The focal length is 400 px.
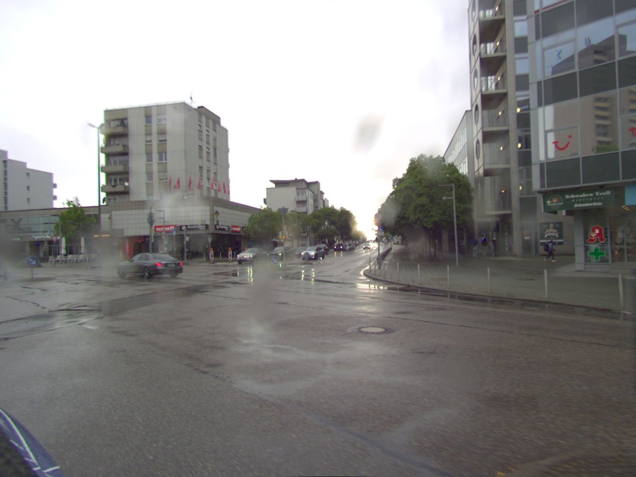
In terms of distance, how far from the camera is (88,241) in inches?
2393

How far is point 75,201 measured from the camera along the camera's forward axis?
57.2 meters

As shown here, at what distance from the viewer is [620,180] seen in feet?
59.6

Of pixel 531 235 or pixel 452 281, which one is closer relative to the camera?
pixel 452 281

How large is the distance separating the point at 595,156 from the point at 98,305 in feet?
71.9

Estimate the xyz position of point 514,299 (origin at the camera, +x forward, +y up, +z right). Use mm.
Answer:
(13396, -2025, 6762)

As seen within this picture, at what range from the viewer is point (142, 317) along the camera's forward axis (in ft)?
176

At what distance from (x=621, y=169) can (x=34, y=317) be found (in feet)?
76.5

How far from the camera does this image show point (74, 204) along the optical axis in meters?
56.3

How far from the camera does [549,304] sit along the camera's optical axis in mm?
12315

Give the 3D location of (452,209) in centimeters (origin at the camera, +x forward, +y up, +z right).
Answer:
(3544, 253, 1222)

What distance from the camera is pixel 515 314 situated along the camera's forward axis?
9.76 meters

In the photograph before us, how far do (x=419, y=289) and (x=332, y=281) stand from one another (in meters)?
5.99

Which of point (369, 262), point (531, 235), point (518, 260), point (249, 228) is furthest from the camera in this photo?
point (249, 228)

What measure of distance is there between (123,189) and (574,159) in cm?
6120

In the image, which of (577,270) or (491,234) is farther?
(491,234)

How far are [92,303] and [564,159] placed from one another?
70.9ft

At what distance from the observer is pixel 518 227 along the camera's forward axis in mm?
36362

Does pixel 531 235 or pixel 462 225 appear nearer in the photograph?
pixel 462 225

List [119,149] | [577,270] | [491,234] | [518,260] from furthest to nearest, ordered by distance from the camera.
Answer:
1. [119,149]
2. [491,234]
3. [518,260]
4. [577,270]

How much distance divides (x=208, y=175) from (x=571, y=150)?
194 feet

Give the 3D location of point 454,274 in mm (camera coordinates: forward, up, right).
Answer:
(23799, -2161, 8293)

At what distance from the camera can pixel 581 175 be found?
1918 centimetres
